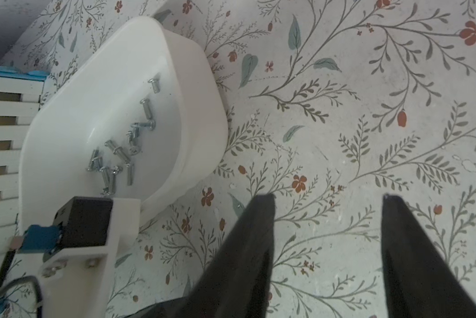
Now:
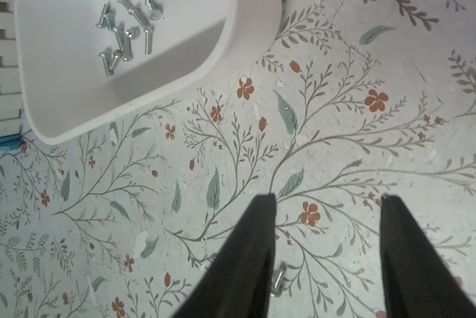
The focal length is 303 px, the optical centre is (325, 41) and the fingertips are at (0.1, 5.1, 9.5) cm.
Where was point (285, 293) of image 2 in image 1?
out of view
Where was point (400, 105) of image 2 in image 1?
[314, 182]
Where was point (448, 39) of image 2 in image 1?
[336, 126]
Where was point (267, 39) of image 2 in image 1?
[219, 153]
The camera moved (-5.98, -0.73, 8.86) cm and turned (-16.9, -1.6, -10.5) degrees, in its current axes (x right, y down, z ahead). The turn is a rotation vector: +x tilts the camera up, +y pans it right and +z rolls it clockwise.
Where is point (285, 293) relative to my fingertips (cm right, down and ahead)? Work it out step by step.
Same point in image 1: out of view, so can't triangulate
Depth ≈ 21.5 cm
Right of the camera ≈ -2.9 cm
Down from the camera ≈ 16.7 cm
Offset = (right, down, depth) − fingertips = (-2.9, 16.7, 21.5) − (0.1, 5.1, 9.5) = (-3.0, 11.6, 12.0) cm
If I closed now, would that point be between the fingertips? no
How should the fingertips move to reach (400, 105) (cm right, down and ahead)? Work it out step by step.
Same point in image 1: (314, 182)
Lens distortion: small
Without the rotation = (314, 182) rotated by (16.9, 1.6, 10.5) degrees = (307, 81)
Shift in x = 307 − 400 = -93 px
Pixels from centre = 307 − 325 = -18 px
Depth = (focal length × move right − pixels from centre × move ahead) ÷ shift = (303 × (-5.98) − (-18) × 8.86) ÷ (-93) = (-1811.94 − (-159.48)) ÷ (-93) = -1652.46 ÷ (-93) = 17.8 cm
Right of the camera ≈ 4.3 cm
Down from the camera ≈ 3.5 cm
Offset = (right, down, depth) − fingertips = (4.3, 3.5, 17.8) − (0.1, 5.1, 9.5) = (4.2, -1.6, 8.3) cm
If I closed now, would that point be between the fingertips? no
